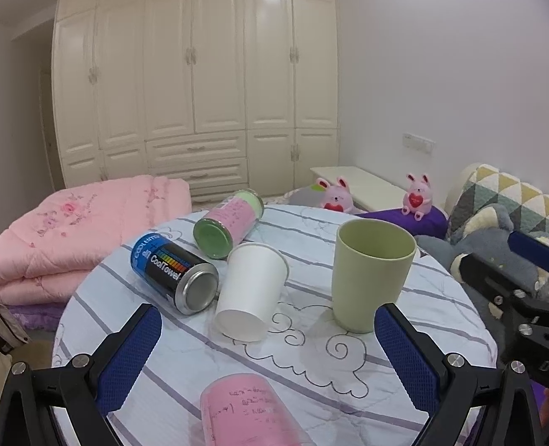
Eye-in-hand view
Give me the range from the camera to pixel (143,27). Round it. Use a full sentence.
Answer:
Seen from the camera, pixel (143,27) lies at a depth of 132 cm.
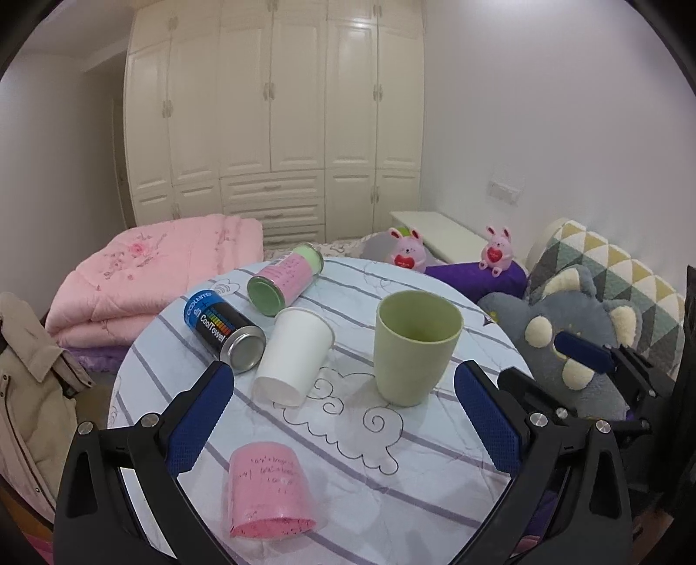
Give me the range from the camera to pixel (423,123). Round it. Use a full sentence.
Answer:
Seen from the camera, pixel (423,123) lies at a depth of 179 cm.
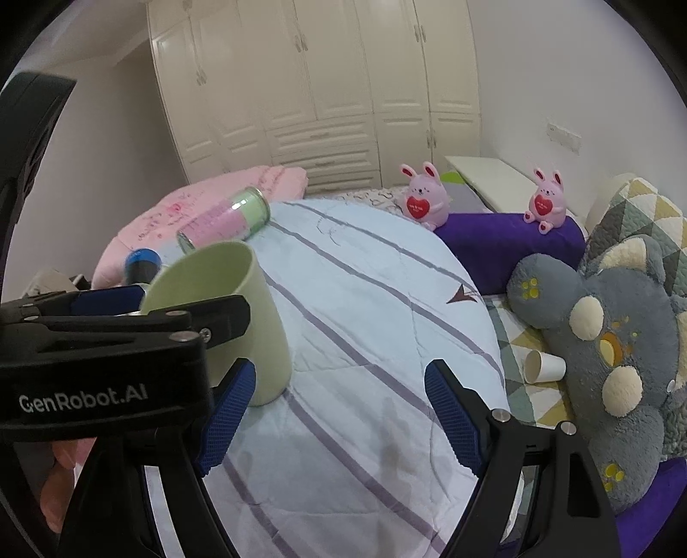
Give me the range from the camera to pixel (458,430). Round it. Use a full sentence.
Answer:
Seen from the camera, pixel (458,430) lies at a depth of 8 cm.
